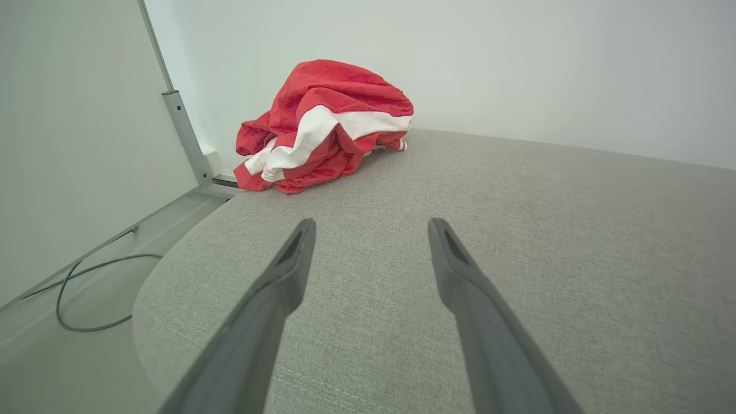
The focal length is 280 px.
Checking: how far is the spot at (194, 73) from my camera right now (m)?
~0.845m.
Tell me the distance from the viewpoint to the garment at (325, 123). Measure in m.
~0.301m.
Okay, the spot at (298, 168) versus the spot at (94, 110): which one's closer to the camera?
The spot at (298, 168).
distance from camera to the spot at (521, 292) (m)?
~0.225m.
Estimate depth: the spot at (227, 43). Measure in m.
~0.757m.
